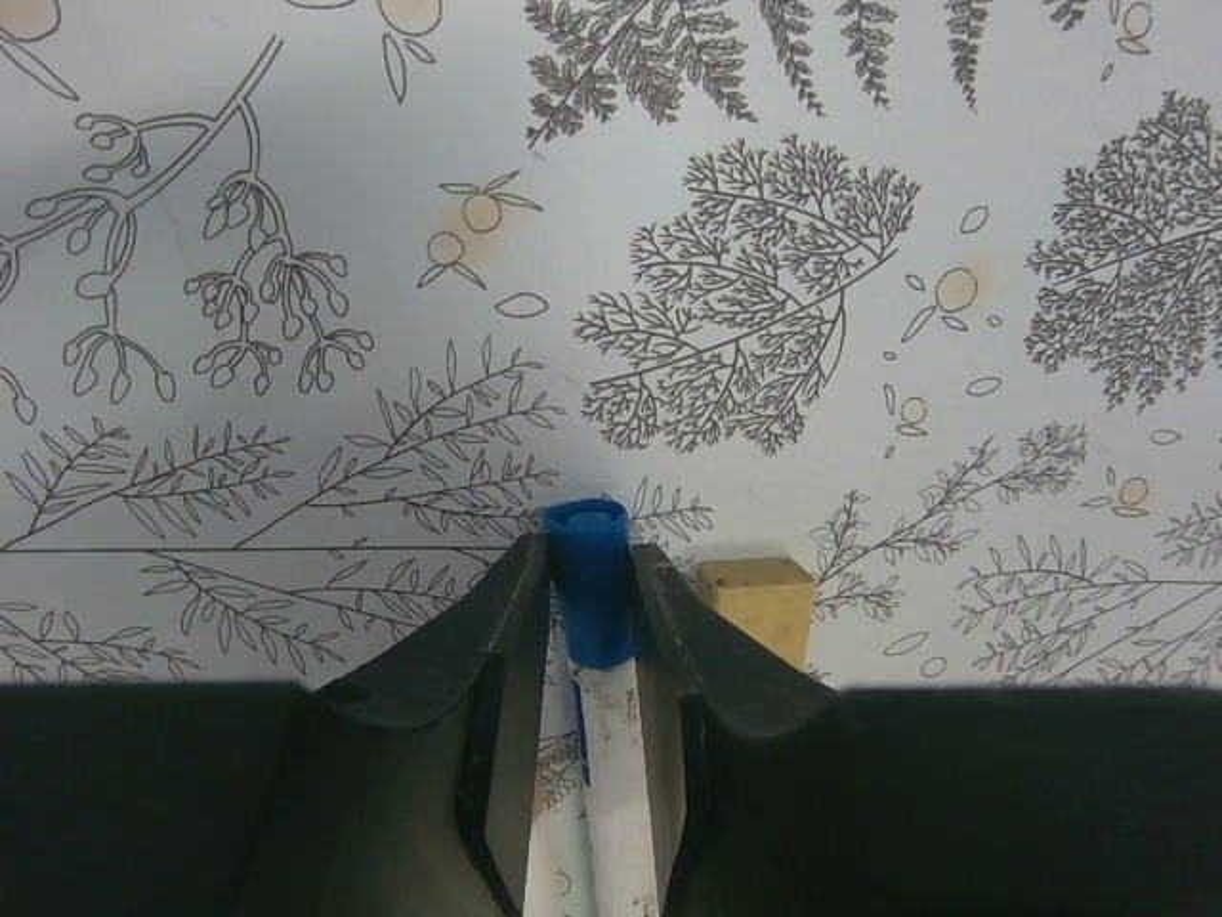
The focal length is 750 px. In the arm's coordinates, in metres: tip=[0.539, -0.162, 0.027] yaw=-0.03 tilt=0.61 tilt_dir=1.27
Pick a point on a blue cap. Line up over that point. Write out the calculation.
Blue cap: pixel (587, 530)
Where the gripper would land: (589, 555)
Error right in the picture ≈ -0.001 m
Error up in the picture ≈ 0.007 m
Picture right, in the arm's axes = (cos(yaw), sin(yaw)) = (cos(-0.03), sin(-0.03)) = (1.000, -0.030)
Picture up, in the arm's axes = (-sin(yaw), cos(yaw)) = (0.030, 1.000)
Move = error right × picture right + error up × picture up = -0.001 × (1.000, -0.030) + 0.007 × (0.030, 1.000) = (-0.001, 0.007) m
Goal = tip + move = (0.539, -0.162) + (-0.001, 0.007) = (0.538, -0.155) m
Length of the move = √((-0.001)² + 0.007²) = 0.007 m
Lined up already (within 0.02 m)? 0.007 < 0.02, so yes
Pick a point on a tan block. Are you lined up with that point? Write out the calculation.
Tan block: pixel (760, 593)
Where the gripper would land: (589, 555)
Error right in the picture ≈ 0.034 m
Error up in the picture ≈ -0.008 m
Picture right, in the arm's axes = (cos(yaw), sin(yaw)) = (cos(-0.03), sin(-0.03)) = (1.000, -0.030)
Picture up, in the arm's axes = (-sin(yaw), cos(yaw)) = (0.030, 1.000)
Move = error right × picture right + error up × picture up = 0.034 × (1.000, -0.030) + (-0.008) × (0.030, 1.000) = (0.034, -0.009) m
Goal = tip + move = (0.539, -0.162) + (0.034, -0.009) = (0.573, -0.171) m
Length of the move = √(0.034² + (-0.009)²) = 0.035 m
Lined up (within 0.02 m)? 0.035 ≥ 0.02, so no
